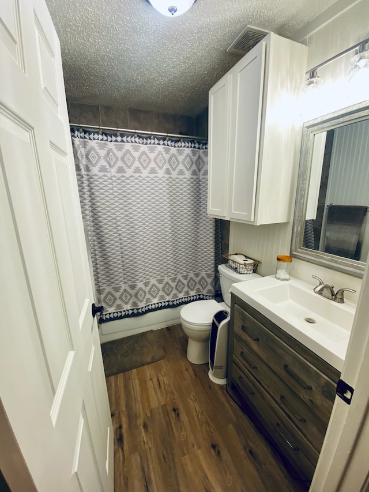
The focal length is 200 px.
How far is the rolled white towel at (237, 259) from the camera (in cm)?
173.6
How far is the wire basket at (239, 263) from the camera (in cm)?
165.5
